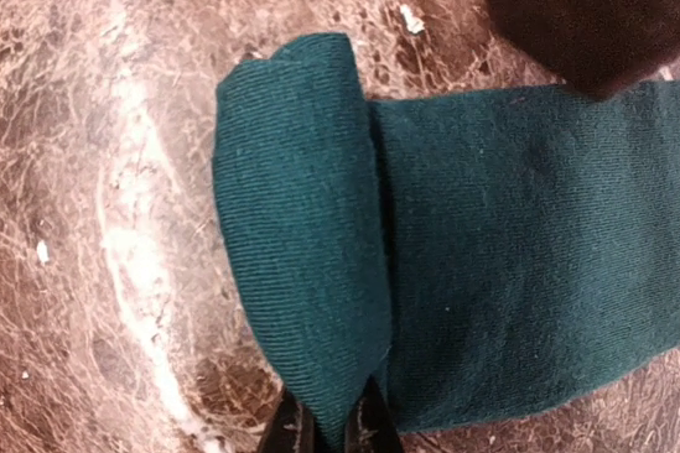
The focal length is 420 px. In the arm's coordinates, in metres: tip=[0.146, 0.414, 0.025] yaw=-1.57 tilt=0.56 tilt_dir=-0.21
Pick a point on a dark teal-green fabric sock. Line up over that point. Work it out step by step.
Dark teal-green fabric sock: at (489, 250)
Spot straight below the gripper: (330, 399)
Offset right in the picture ≈ 0.038 m
Offset up in the picture ≈ 0.029 m
Picture right, in the arm's axes = (cos(yaw), sin(yaw)) = (cos(-1.57), sin(-1.57)) = (0.001, -1.000)
Picture up, in the arm's axes = (-sin(yaw), cos(yaw)) = (1.000, 0.001)
Move = offset right * picture right + offset up * picture up = 0.038 * (0.001, -1.000) + 0.029 * (1.000, 0.001) = (0.029, -0.038) m
Target = tip + move = (0.146, 0.414) + (0.029, -0.038) = (0.175, 0.376) m
Distance to move = sqrt(0.029^2 + (-0.038)^2) = 0.048 m
Lined up already (within 0.02 m)? 0.048 >= 0.02, so no
